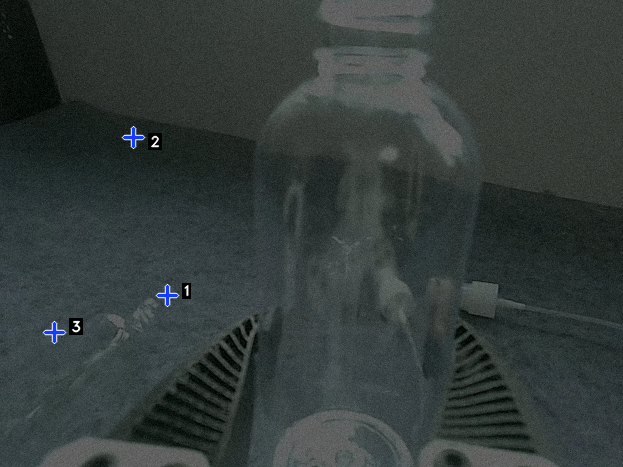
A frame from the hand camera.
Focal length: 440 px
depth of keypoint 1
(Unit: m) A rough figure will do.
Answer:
0.32 metres
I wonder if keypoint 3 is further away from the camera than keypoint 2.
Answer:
No
